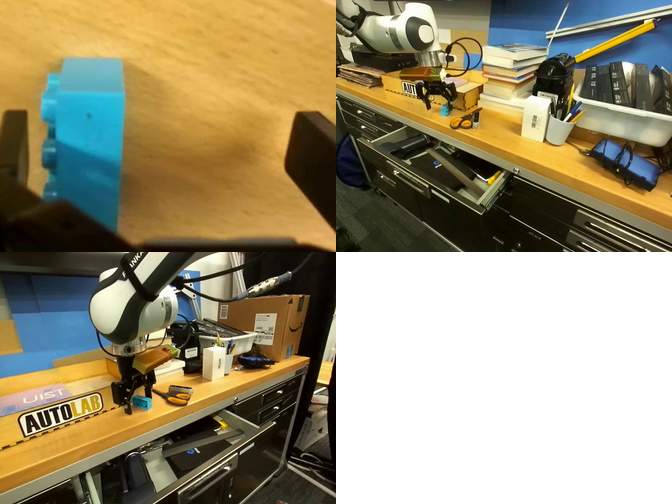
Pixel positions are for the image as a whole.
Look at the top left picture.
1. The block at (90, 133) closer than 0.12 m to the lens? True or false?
False
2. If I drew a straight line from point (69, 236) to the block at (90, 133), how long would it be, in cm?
Straight line: 7.3 cm.
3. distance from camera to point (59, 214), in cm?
Point (59, 214) sits about 9.2 cm away.
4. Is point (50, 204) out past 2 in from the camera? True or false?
True
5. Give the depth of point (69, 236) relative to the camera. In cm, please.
8.6 cm or so.
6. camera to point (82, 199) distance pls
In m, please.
Maybe 0.166 m.
